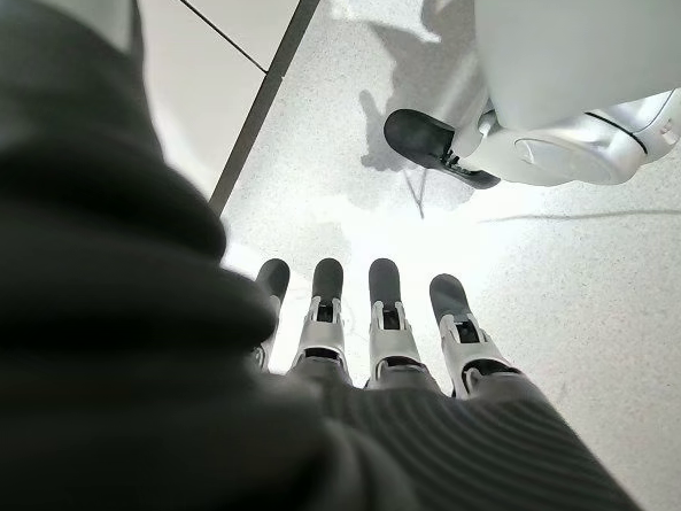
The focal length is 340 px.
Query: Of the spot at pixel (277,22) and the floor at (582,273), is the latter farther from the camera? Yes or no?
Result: yes
